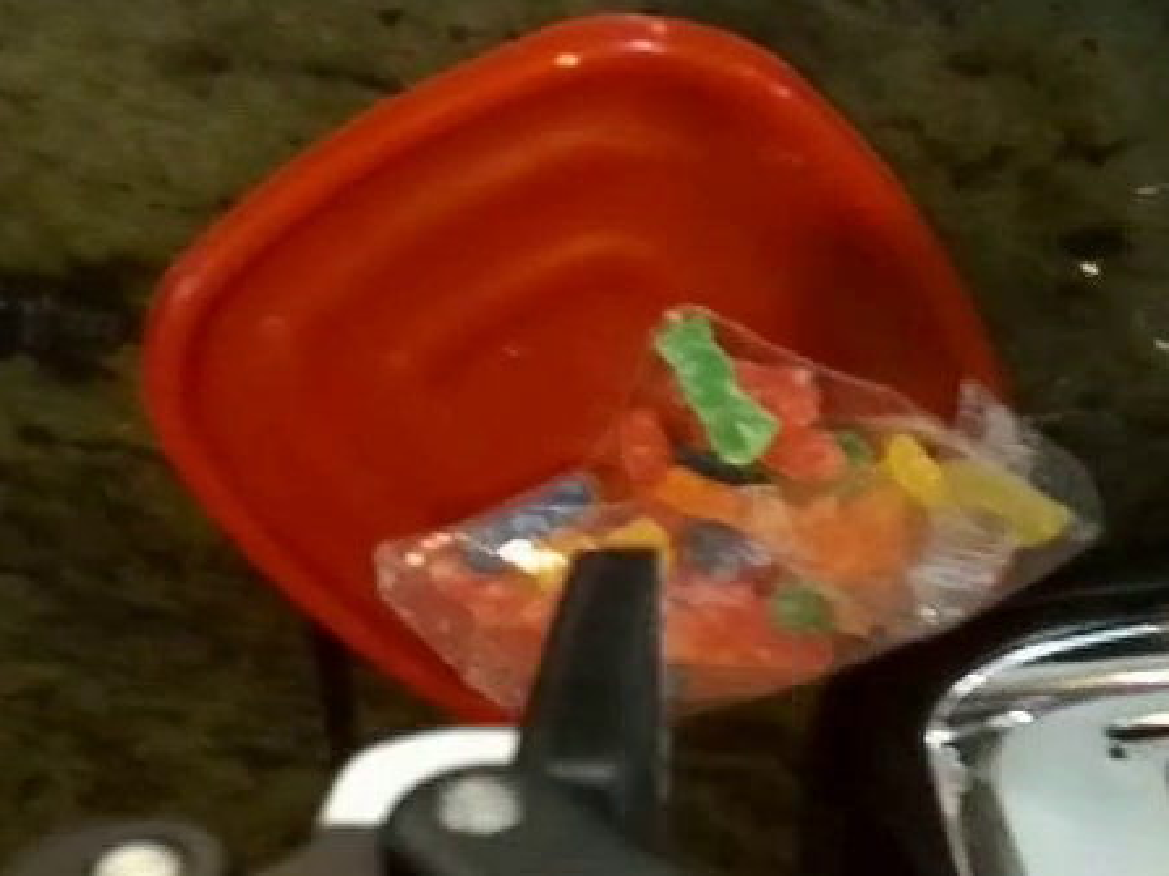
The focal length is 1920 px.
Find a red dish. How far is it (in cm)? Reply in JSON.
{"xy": [613, 173], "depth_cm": 36.1}
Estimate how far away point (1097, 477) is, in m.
0.428
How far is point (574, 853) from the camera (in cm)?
11.0
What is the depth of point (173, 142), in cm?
36.0
